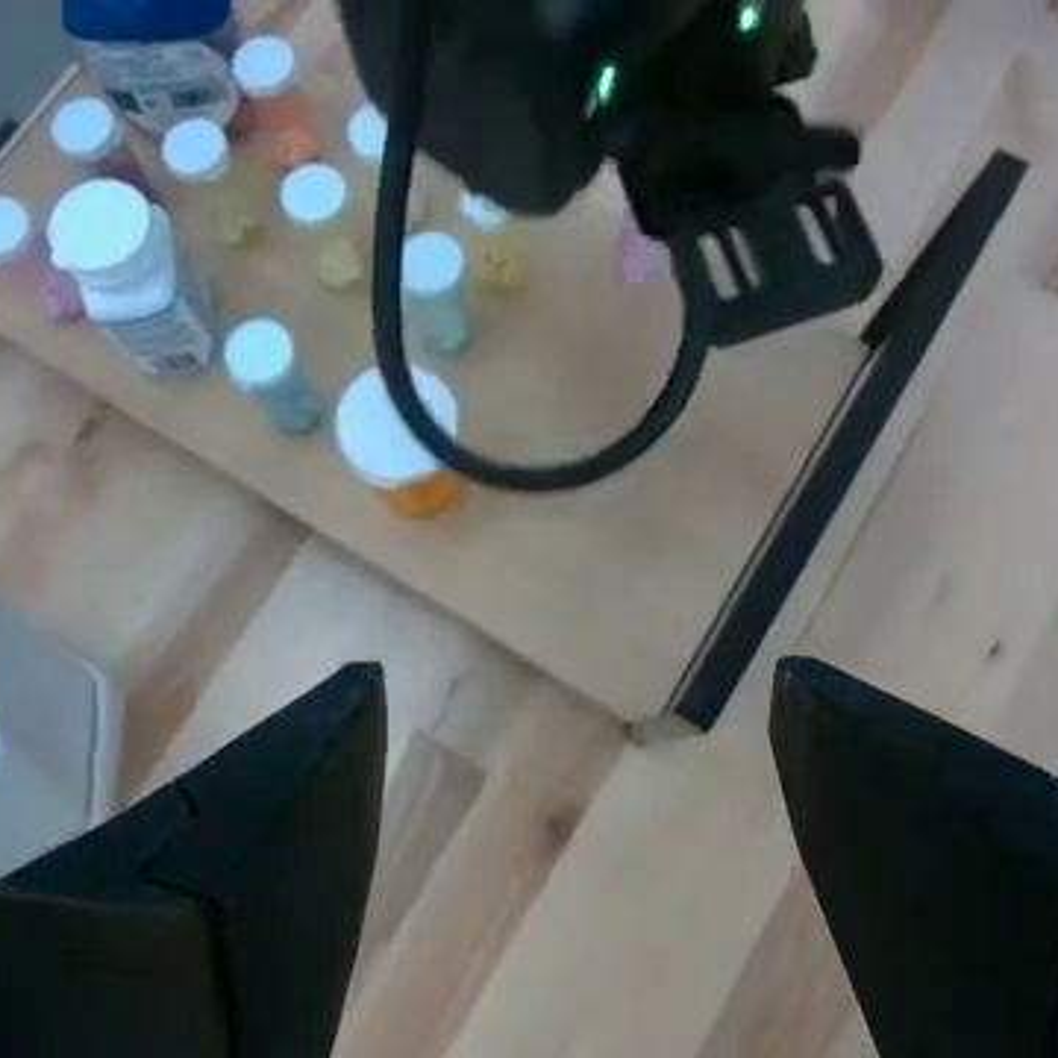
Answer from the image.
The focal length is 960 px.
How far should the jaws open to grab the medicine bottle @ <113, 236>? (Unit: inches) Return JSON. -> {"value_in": 1.7}
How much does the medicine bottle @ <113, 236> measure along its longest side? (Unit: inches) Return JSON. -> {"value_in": 3.6}
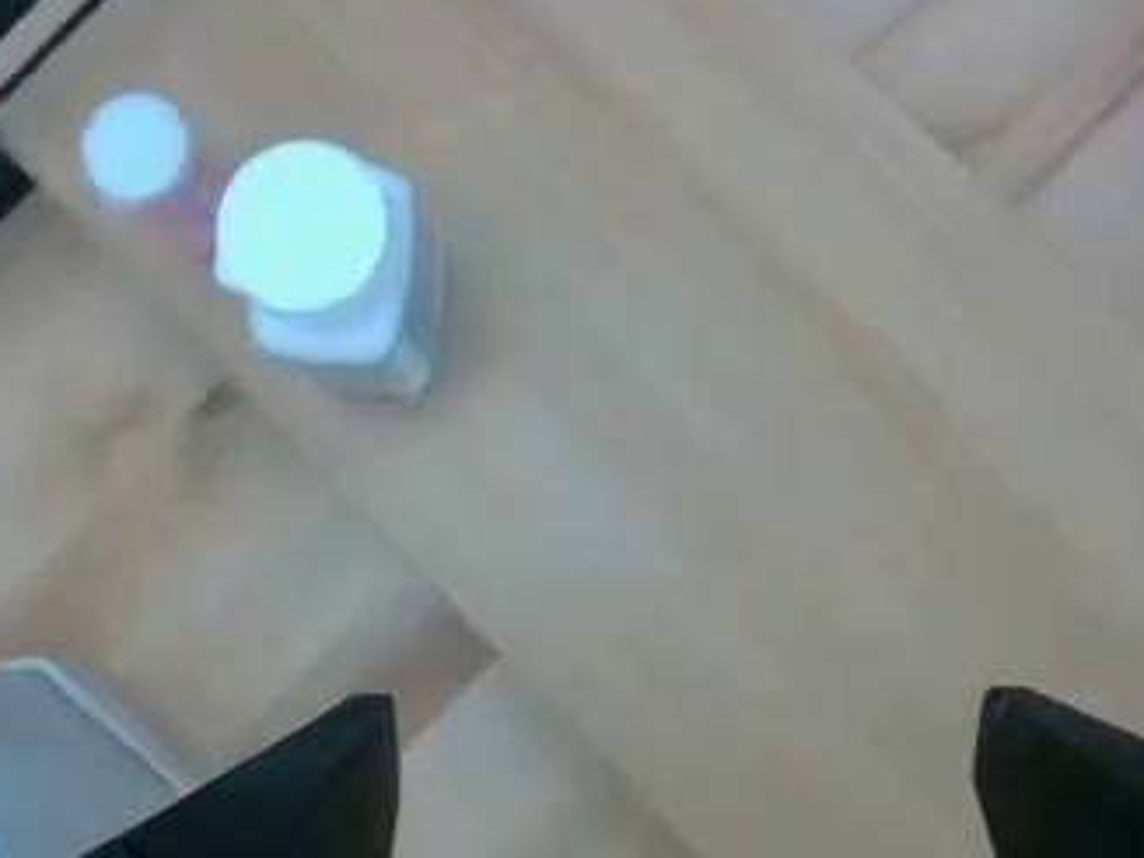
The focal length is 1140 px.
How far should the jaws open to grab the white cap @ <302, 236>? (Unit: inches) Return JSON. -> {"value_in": 1.5}
